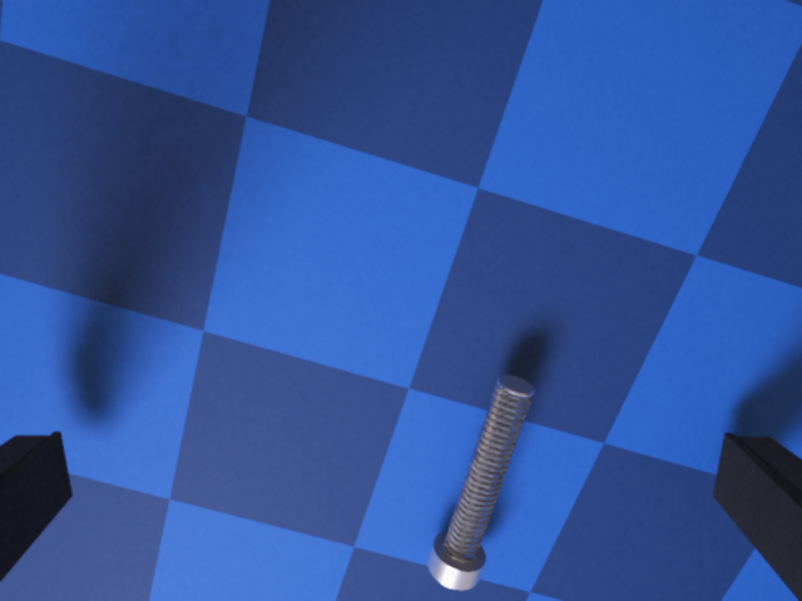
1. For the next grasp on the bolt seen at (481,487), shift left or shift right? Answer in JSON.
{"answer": "right"}
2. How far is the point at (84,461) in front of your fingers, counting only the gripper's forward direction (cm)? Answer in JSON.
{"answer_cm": 0.7}
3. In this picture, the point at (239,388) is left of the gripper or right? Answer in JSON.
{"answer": "left"}
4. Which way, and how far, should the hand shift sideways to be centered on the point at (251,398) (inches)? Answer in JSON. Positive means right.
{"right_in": -0.9}
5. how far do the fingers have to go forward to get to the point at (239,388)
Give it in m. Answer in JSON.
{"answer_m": 0.005}
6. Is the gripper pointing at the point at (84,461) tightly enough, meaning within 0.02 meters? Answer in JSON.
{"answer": false}
